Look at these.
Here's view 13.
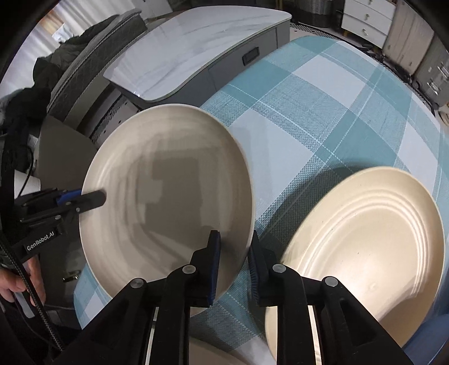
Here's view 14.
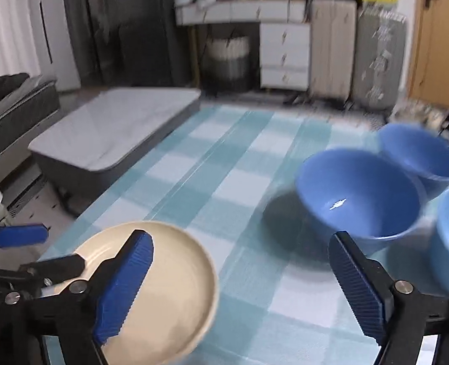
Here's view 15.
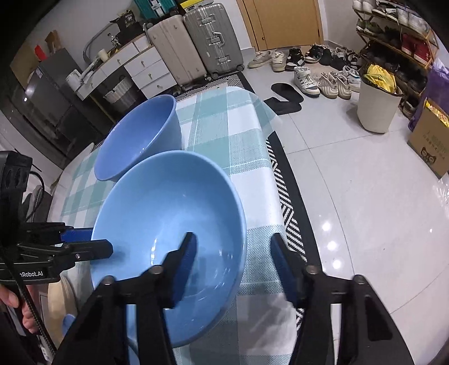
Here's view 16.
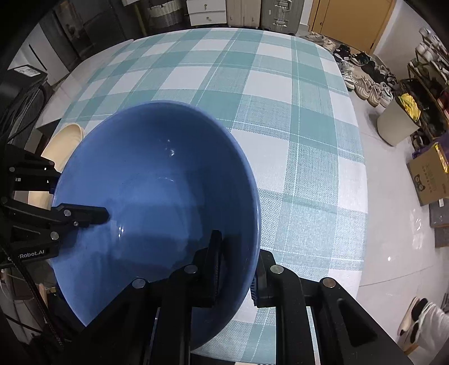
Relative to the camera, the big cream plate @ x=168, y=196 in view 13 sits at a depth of fifteen centimetres.
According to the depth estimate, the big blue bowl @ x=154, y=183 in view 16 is fifteen centimetres from the camera.
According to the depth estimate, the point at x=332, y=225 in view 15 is fifty-five centimetres from the camera.
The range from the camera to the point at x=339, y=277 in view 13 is eleven centimetres.
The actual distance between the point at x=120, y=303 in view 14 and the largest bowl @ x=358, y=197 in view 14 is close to thirty-five centimetres.
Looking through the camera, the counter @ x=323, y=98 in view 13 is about fourteen centimetres away.
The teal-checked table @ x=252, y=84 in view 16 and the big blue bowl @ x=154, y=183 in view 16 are twenty-two centimetres apart.
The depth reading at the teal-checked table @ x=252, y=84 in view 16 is twenty-four centimetres.
